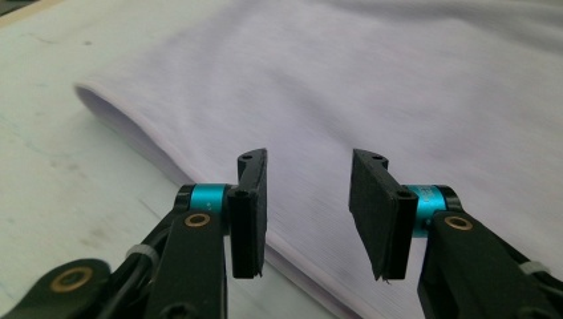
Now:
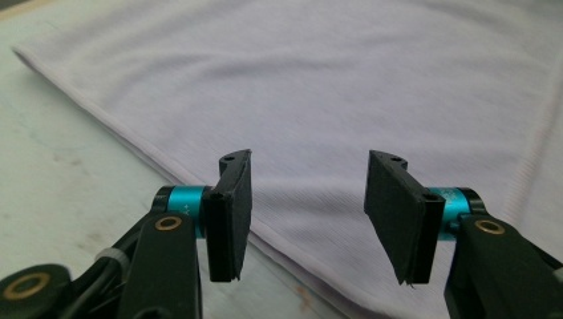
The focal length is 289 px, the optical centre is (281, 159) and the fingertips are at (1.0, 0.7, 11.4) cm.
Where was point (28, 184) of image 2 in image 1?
[28, 189]
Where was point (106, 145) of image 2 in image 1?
[101, 149]
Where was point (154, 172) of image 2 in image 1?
[157, 172]
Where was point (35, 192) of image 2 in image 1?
[36, 196]
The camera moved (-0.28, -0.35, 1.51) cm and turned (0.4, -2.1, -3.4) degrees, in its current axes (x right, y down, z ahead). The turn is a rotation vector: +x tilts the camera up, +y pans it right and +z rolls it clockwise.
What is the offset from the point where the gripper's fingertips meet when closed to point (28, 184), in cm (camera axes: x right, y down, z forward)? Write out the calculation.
Match in image 1: (28, 189)
Lens distortion: small
With the camera's turn undone = (28, 189) rotated by (-0.4, 2.1, 3.4) degrees = (45, 176)
Shift in x = 45 − 28 = 17 px
Pixels from centre = 45 − 281 = -236 px
Depth = (focal length × move right − pixels from centre × move ahead) / shift = (289 × (-0.28) − (-236) × 1.51) / 17 = (-80.92 − (-356.36)) / 17 = 275.44 / 17 = 16.2 cm
Right of the camera ≈ -14.4 cm
Down from the camera ≈ 1.4 cm
From the fingertips = (right, down, depth) − fingertips = (-14.4, 1.4, 16.2) − (1.0, 0.7, 11.4) = (-15.4, 0.7, 4.8) cm
Would the fingertips close on that exact spot? no
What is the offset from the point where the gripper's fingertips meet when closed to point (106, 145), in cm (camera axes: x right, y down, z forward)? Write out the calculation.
Match in image 1: (101, 149)
Lens distortion: small
With the camera's turn undone = (101, 149) rotated by (-0.4, 2.1, 3.4) degrees = (116, 141)
Shift in x = 116 − 106 = 10 px
Pixels from centre = 116 − 281 = -165 px
Depth = (focal length × move right − pixels from centre × move ahead) / shift = (289 × (-0.28) − (-165) × 1.51) / 10 = (-80.92 − (-249.15)) / 10 = 168.23 / 10 = 16.8 cm
Right of the camera = (x − centre x) × depth / focal length = (106 − 281) × 16.8 / 289 = -10.2 cm
Down from the camera = (y − centre y) × depth / focal length = (145 − 159) × 16.8 / 289 = -0.8 cm
From the fingertips = (right, down, depth) − fingertips = (-10.2, -0.8, 16.8) − (1.0, 0.7, 11.4) = (-11.2, -1.5, 5.4) cm
Would the fingertips close on that exact spot? no
